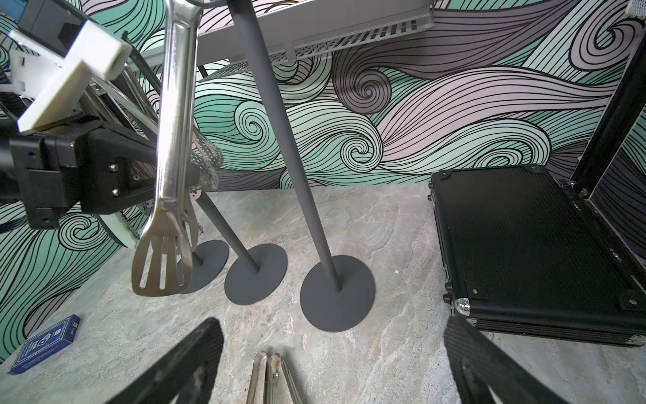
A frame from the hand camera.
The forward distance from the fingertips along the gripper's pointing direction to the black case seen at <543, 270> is 7 inches.
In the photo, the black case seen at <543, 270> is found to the right of the gripper.
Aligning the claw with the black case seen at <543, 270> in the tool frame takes 12 inches right and 5 inches down.
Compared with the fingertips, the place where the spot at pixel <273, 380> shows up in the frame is lower.
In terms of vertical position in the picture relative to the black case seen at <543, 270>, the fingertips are further down.
